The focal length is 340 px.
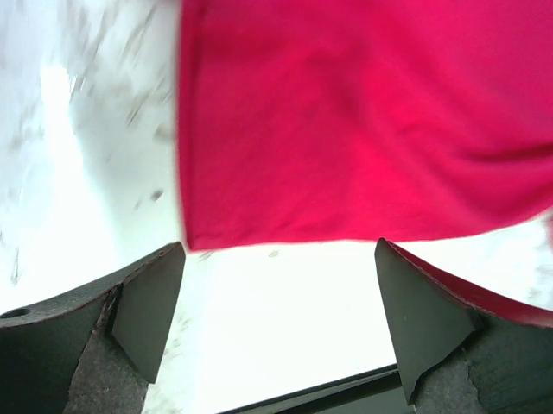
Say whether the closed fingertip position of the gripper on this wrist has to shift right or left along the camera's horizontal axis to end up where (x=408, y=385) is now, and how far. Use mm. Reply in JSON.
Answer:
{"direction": "right", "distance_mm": 44}

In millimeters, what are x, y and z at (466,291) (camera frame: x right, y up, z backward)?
(49, -22, -89)

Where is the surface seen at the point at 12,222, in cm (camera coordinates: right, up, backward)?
(-12.9, -0.7, -16.1)

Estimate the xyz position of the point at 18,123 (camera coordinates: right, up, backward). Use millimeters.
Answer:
(-116, 37, -147)

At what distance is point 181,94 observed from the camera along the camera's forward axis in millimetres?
165

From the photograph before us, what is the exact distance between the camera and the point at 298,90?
0.185m

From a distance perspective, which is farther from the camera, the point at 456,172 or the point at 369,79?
the point at 456,172

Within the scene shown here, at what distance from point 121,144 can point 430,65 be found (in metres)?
0.189

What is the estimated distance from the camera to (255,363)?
25.6 centimetres

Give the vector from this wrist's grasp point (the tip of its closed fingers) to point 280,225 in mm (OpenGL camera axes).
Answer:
(1, 8, -64)

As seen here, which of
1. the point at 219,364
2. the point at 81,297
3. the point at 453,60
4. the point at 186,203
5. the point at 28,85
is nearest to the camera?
the point at 81,297

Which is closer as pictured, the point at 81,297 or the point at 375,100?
the point at 81,297

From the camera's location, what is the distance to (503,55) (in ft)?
0.758

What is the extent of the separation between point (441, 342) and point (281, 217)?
0.438ft

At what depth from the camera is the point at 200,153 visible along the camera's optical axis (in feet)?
0.586

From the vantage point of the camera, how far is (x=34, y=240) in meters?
0.167

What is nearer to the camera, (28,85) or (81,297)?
(81,297)

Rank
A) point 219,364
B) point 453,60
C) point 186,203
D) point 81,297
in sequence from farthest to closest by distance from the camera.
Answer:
point 219,364, point 453,60, point 186,203, point 81,297

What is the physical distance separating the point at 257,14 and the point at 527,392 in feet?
0.572

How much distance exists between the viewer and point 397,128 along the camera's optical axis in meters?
0.219

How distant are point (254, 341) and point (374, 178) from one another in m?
0.145

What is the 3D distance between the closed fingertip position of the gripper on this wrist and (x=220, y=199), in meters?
0.059

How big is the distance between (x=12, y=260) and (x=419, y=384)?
0.189 m

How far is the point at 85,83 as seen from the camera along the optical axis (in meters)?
0.151

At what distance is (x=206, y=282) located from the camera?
213 mm

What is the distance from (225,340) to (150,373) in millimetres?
129

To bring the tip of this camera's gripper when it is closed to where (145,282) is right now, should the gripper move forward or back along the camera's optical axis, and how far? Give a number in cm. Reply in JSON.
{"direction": "back", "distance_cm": 4.1}
